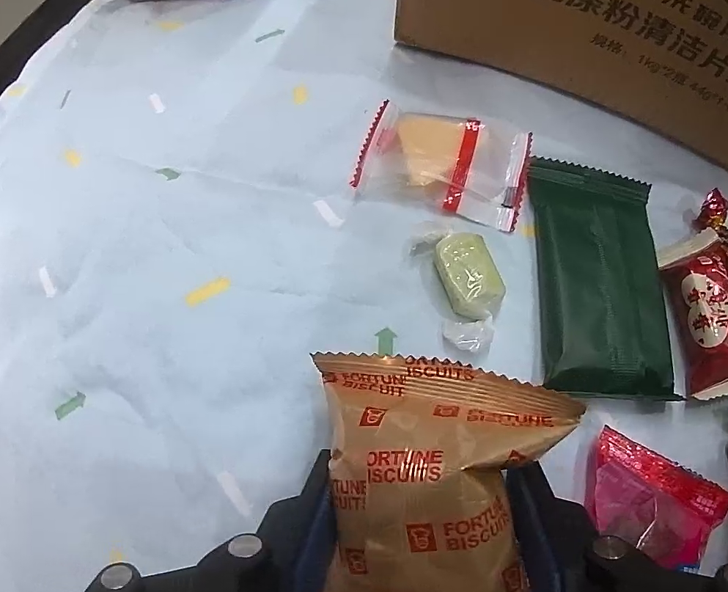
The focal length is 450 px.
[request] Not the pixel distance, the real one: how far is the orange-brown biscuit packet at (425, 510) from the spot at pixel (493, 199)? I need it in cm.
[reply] 11.0 centimetres.
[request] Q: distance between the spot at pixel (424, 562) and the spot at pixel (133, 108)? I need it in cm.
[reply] 21.4 centimetres.
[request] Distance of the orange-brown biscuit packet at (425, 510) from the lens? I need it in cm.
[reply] 8.1 centimetres.
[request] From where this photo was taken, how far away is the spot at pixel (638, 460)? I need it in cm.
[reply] 10.7 centimetres.
